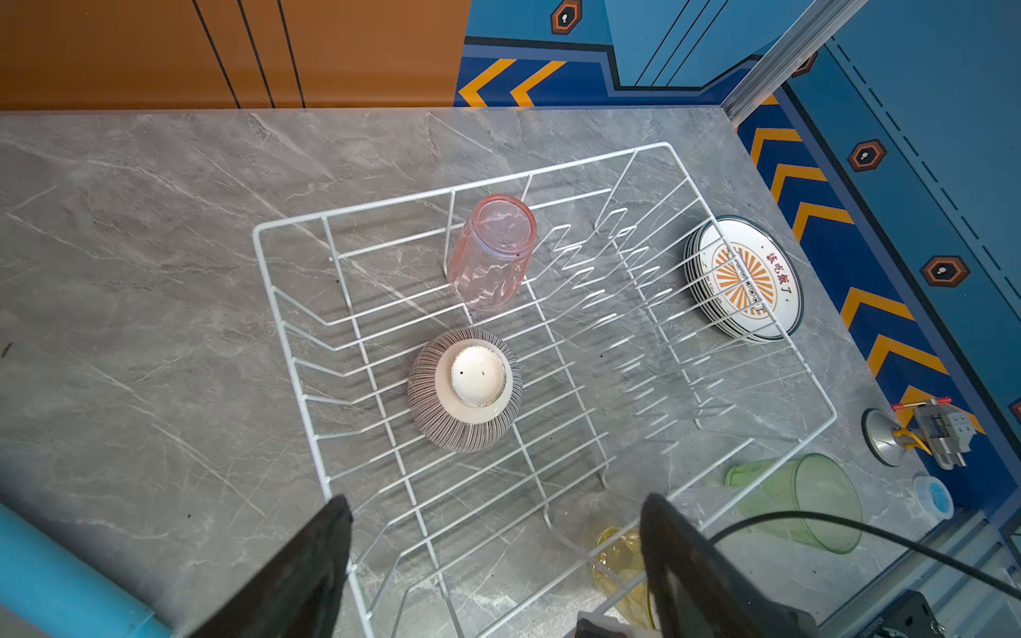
Input: To widen the gap between the green tumbler at (810, 484) and the pink tumbler at (487, 267) by nudging only the pink tumbler at (487, 267), which side of the pink tumbler at (487, 267) do you touch, right or left, in the camera's view?
Output: right
Input: If the green tumbler at (810, 484) shifted slightly right in the frame, would the horizontal distance between the green tumbler at (810, 484) and the pink tumbler at (487, 267) shrink?
Output: no
